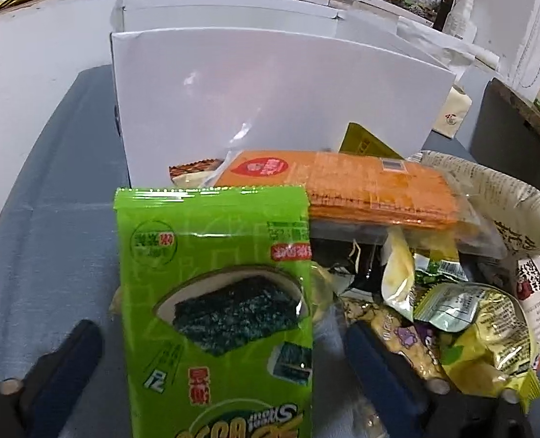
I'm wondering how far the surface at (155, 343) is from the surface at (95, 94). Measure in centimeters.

33cm

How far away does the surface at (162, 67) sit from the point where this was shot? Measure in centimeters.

14cm

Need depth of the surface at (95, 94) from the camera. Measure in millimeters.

299mm

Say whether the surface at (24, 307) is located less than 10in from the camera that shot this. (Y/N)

Y

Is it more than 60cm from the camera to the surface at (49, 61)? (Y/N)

N

